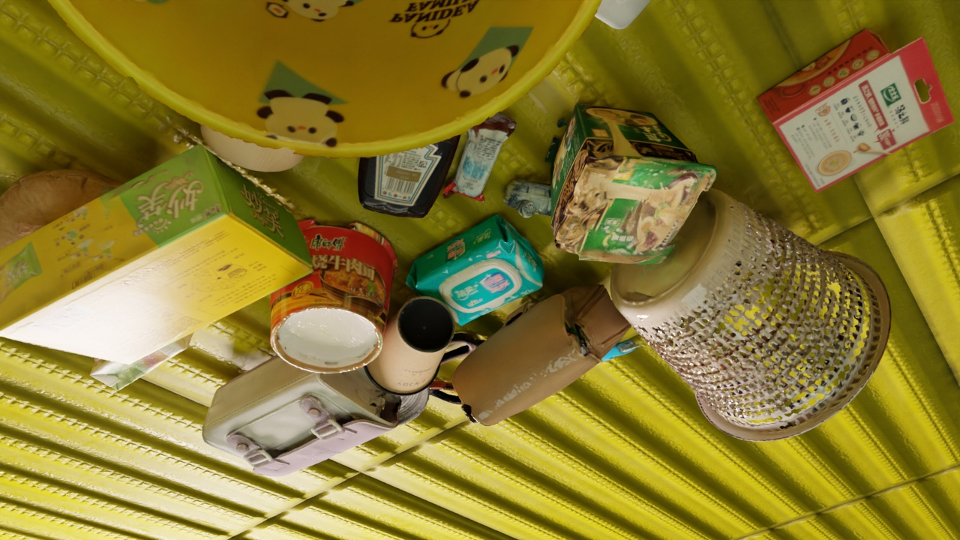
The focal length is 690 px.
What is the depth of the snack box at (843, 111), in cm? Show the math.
Endpoints: (782, 140), (933, 62)
Physical size ≈ 15.2 cm
Apparent size = √((933 - 782)² + (140 - 62)²) = 170 px
Distance from the camera = focal length × physical size / apparent size = 690 × 15.2 / 170 = 61.7 cm
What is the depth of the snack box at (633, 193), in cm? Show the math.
Endpoints: (551, 179), (715, 179)
Physical size ≈ 14.6 cm
Apparent size = 715 - 551 = 164 px
Distance from the camera = focal length × physical size / apparent size = 690 × 14.6 / 164 = 61.4 cm
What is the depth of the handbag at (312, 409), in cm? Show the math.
Endpoints: (210, 446), (367, 376)
Physical size ≈ 20.6 cm
Apparent size = √((367 - 210)² + (446 - 376)²) = 172 px
Distance from the camera = focal length × physical size / apparent size = 690 × 20.6 / 172 = 82.6 cm
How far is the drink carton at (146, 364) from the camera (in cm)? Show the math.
Endpoints: (90, 372), (188, 346)
Physical size ≈ 11.4 cm
Apparent size = √((188 - 90)² + (372 - 346)²) = 101 px
Distance from the camera = focal length × physical size / apparent size = 690 × 11.4 / 101 = 77.9 cm
